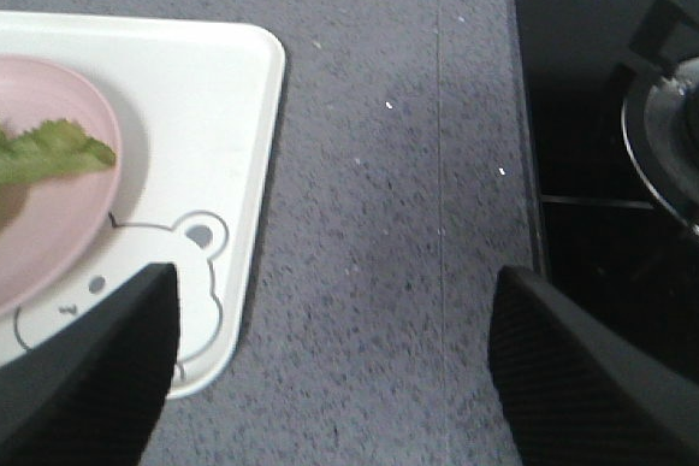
From the camera's view, to sweep the burner seen at [673, 117] away from the gripper, do you sweep to the right? Yes.
Which side of the frame, right or left, is free of the stove seen at [611, 183]? Left.
